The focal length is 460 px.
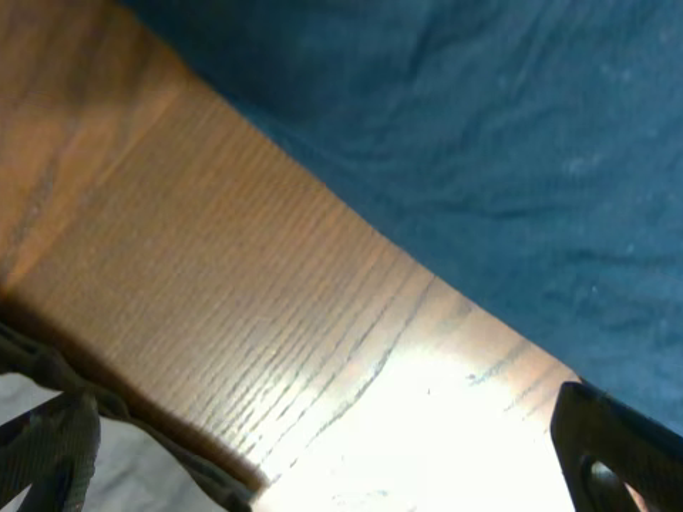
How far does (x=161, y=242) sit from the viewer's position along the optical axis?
0.699 feet

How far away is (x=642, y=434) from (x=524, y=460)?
0.716 ft

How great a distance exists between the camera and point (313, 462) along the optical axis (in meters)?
0.244

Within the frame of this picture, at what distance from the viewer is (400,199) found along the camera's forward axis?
0.716 feet

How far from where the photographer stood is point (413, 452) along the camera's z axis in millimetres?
252

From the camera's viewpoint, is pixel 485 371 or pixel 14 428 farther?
pixel 485 371

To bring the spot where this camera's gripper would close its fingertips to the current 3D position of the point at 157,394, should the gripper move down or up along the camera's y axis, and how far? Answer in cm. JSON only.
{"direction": "down", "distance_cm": 3.4}

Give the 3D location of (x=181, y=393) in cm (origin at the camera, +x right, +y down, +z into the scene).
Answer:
(-8.0, 6.8, 22.6)

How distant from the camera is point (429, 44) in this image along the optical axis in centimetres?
20.0

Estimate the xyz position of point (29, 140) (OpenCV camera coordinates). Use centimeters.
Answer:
(-13.9, -5.2, 19.7)

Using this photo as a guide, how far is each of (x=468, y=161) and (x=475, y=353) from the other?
102 millimetres

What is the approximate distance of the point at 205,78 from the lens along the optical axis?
202 millimetres

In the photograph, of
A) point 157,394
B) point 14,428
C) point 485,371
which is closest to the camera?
point 14,428

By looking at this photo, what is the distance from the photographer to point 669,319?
245 millimetres

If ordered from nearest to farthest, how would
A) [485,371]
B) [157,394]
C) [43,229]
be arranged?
[43,229] → [157,394] → [485,371]

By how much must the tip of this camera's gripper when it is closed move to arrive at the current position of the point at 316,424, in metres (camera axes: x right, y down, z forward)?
(-0.009, 0.053, 0.146)

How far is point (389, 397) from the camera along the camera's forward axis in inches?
9.62

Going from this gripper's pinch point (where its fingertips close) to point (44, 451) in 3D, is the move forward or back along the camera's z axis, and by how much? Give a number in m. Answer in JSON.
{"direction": "back", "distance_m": 0.017}

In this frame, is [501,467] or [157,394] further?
[501,467]

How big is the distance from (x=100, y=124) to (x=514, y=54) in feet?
0.612

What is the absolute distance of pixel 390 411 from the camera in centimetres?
24.6

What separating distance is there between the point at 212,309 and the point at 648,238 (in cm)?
21.8

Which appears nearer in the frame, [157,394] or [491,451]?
[157,394]

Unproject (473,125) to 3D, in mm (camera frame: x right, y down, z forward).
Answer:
(59, -59, 211)

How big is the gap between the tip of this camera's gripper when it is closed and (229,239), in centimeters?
13.9

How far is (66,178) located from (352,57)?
139mm
